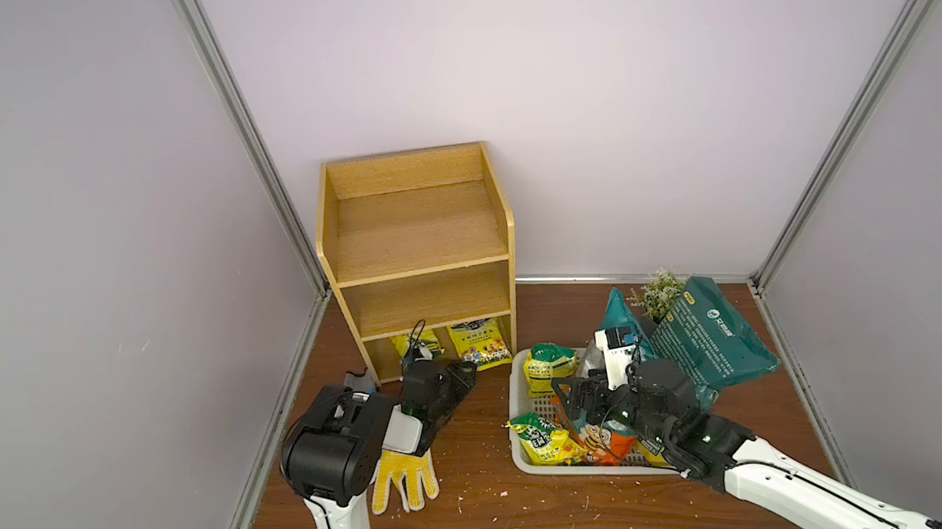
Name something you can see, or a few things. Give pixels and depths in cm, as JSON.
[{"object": "artificial green plant", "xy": [657, 298], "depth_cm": 96.8}]
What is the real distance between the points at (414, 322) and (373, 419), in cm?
38.3
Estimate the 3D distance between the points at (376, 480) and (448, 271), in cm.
43.0
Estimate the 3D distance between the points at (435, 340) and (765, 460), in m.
0.717
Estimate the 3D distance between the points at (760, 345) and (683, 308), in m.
0.157
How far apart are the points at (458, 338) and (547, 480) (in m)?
0.375
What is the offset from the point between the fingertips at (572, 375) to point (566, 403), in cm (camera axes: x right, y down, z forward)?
-1.7, 3.4, -6.8
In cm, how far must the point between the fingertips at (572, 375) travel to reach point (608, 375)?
10.1
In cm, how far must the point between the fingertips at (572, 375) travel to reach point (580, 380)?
10.3
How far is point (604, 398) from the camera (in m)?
0.683
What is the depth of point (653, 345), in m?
0.864
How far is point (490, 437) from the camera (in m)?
0.954
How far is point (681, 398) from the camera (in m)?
0.567
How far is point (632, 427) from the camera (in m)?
0.656
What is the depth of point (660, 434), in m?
0.614
